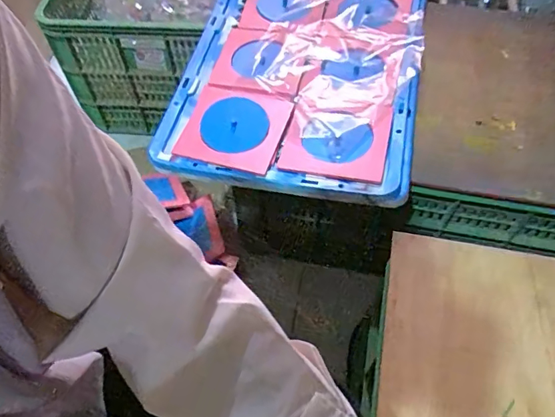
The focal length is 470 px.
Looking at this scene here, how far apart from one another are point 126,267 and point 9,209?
0.193ft

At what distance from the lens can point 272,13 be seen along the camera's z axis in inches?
33.58

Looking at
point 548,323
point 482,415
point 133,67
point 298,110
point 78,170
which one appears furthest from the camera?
point 133,67

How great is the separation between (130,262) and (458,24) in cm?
76.4

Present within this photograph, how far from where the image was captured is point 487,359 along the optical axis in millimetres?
533

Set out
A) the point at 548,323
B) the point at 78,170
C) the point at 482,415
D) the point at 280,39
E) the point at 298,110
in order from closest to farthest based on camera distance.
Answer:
the point at 78,170 → the point at 482,415 → the point at 548,323 → the point at 298,110 → the point at 280,39

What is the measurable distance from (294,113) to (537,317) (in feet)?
1.343

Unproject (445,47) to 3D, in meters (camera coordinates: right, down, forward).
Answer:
(0.286, -0.276, 0.822)

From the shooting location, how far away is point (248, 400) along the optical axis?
27.7 centimetres

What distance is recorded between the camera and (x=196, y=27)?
2.912 feet

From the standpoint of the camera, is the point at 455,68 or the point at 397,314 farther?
the point at 455,68

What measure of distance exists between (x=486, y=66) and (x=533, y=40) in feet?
0.251

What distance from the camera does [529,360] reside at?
0.529 metres

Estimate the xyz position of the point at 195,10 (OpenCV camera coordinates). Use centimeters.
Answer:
(-18.2, -43.3, 103.4)

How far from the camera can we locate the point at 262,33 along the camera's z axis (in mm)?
798

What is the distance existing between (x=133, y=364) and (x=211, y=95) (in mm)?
535

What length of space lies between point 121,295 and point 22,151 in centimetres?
8.3

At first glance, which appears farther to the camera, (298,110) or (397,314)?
(298,110)

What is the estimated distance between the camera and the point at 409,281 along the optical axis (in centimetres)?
58.6

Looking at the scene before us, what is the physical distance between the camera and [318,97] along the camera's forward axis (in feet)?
2.359

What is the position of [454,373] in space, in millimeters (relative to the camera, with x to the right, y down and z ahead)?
(197, 184, 528)

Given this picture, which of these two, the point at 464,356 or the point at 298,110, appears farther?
the point at 298,110

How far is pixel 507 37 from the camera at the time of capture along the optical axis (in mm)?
802
